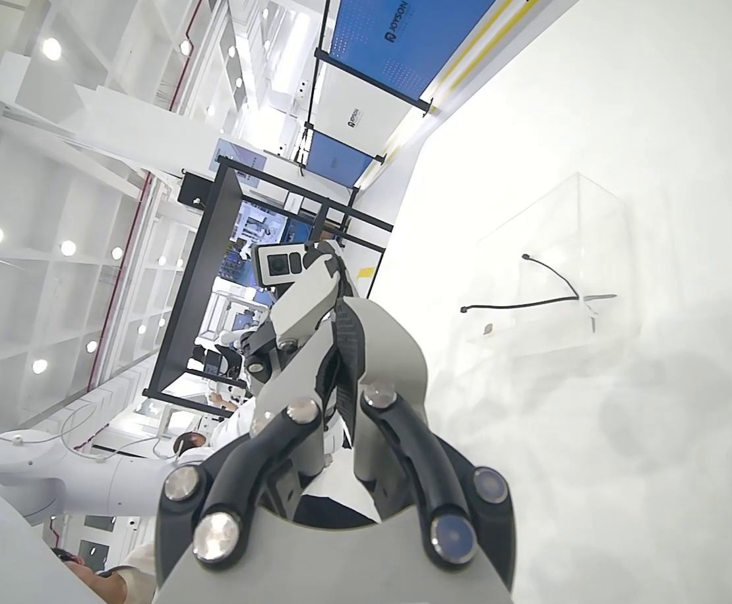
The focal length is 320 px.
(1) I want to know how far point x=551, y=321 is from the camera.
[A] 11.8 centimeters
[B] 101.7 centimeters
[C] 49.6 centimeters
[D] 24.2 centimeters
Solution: D
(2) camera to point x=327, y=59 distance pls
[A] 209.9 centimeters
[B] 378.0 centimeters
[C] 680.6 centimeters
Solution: A
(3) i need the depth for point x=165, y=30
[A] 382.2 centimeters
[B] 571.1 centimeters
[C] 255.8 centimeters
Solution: A
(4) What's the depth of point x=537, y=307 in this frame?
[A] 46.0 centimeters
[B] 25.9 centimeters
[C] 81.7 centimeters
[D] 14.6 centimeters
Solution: B
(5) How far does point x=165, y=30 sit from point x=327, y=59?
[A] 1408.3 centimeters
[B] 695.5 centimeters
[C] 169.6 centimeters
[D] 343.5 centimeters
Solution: D
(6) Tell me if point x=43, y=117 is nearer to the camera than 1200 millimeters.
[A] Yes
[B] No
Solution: B
